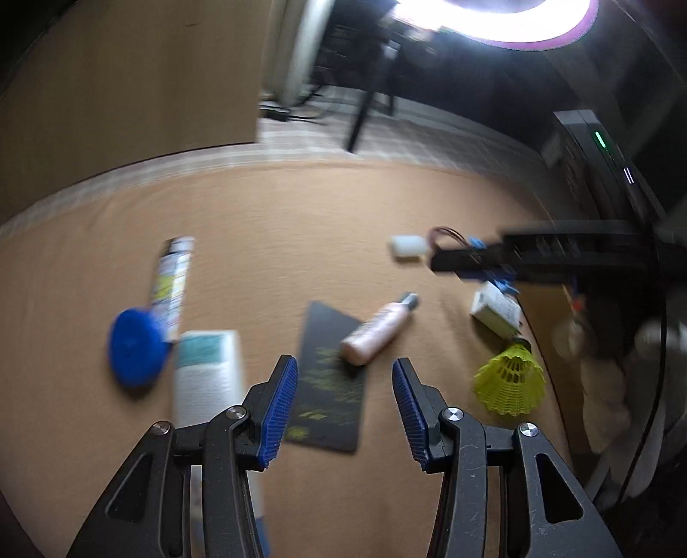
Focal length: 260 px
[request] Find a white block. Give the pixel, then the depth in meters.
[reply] (408, 247), 0.234 metres
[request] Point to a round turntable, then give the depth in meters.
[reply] not in view
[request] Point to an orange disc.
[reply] not visible
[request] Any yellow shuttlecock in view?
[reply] yes
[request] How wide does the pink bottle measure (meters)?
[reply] 0.022 metres
